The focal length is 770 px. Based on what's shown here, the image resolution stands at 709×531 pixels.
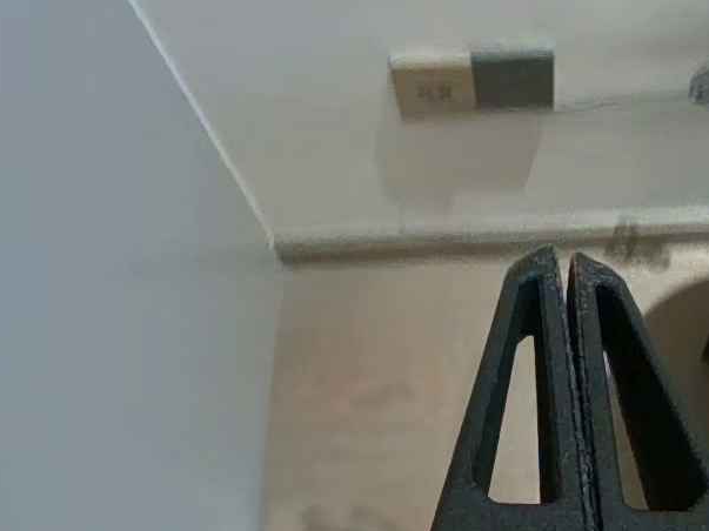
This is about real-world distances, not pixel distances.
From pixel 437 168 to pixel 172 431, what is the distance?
46.9cm

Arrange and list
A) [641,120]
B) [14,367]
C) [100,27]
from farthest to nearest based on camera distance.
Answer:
[641,120] > [100,27] > [14,367]

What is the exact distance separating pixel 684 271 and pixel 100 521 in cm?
86.2

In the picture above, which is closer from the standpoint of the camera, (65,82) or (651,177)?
(65,82)

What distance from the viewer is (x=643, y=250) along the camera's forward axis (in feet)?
3.735

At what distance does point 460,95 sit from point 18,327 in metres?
0.521

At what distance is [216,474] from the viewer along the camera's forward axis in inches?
37.76

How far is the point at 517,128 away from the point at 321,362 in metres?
0.474

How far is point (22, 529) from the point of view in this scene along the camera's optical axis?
1.959ft

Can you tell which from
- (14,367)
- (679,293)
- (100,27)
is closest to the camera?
(14,367)

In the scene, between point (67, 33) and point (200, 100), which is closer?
point (67, 33)

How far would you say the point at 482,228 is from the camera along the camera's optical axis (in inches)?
45.98

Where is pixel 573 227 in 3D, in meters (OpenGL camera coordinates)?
(0.336, 0.060, -1.138)

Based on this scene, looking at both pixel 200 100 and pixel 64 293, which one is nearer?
pixel 64 293

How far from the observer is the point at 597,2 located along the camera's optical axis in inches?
29.31

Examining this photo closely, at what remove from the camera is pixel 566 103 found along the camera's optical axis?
0.889m

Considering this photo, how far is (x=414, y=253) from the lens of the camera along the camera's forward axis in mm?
1217

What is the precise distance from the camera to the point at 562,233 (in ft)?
3.761

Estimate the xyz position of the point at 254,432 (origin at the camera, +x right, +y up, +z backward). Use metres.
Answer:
(-0.135, -0.235, -1.098)

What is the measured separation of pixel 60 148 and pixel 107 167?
0.071 m

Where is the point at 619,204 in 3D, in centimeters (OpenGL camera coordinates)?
(39.2, 9.2, -108.7)

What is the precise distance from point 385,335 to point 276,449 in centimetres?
22.9

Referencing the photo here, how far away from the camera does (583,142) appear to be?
37.57 inches
